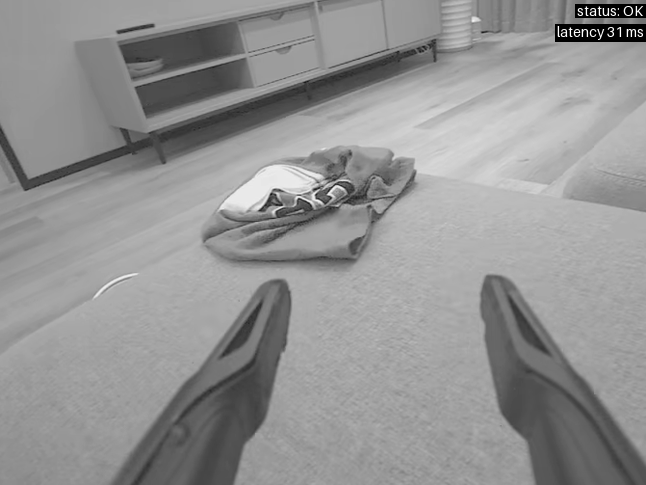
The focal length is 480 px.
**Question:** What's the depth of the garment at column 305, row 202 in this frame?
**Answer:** 0.45 m

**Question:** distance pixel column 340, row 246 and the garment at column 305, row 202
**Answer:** 0.10 m

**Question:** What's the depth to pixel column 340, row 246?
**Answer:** 0.37 m

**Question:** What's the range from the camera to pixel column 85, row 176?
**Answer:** 2.16 m

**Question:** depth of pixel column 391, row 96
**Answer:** 2.46 m

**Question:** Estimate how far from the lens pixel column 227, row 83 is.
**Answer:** 2.38 m

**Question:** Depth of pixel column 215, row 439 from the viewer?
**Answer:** 0.07 m

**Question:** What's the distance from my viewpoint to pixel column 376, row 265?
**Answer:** 0.36 m

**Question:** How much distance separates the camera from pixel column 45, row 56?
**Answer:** 2.06 m

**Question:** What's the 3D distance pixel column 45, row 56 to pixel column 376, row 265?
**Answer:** 2.20 m

